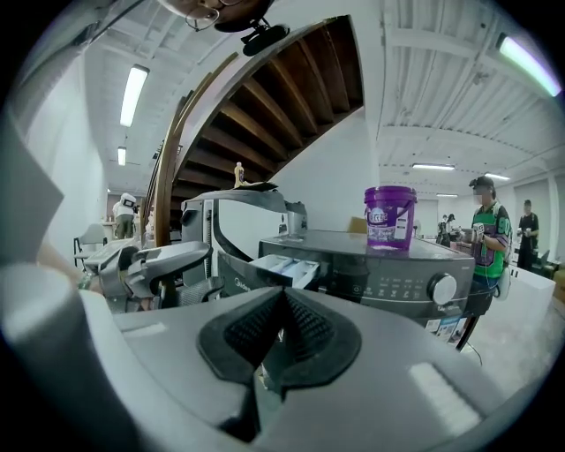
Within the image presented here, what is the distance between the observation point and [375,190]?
1.087 feet

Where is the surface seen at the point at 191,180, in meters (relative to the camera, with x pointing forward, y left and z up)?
(1.292, 1.051, 0.464)

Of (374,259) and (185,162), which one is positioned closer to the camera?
(374,259)

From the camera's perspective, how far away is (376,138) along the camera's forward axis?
181.0 cm

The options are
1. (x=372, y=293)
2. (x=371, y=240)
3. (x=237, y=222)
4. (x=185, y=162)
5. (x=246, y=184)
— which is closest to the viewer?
(x=372, y=293)

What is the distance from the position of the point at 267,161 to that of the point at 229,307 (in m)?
1.932

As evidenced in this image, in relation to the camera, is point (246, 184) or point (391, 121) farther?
point (391, 121)

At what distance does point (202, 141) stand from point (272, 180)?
1134mm

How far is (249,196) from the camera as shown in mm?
653

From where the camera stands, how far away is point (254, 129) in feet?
3.881

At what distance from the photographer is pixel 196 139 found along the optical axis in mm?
924

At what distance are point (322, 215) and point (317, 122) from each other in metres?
1.277

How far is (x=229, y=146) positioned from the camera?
1.208 m

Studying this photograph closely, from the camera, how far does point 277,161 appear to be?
1903mm

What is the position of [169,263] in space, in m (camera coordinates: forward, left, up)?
(0.110, 0.120, -0.044)

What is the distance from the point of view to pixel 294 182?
181.9 cm

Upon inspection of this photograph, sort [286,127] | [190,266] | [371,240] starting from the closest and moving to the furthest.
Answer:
[190,266]
[371,240]
[286,127]

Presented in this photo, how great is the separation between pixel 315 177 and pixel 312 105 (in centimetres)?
88.5

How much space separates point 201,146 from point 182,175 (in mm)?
373

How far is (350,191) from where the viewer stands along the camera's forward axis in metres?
1.487

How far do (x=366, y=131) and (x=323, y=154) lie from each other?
0.663 m

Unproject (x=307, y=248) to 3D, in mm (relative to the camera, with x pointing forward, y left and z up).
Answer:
(323, -57, -66)

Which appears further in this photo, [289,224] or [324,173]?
[324,173]
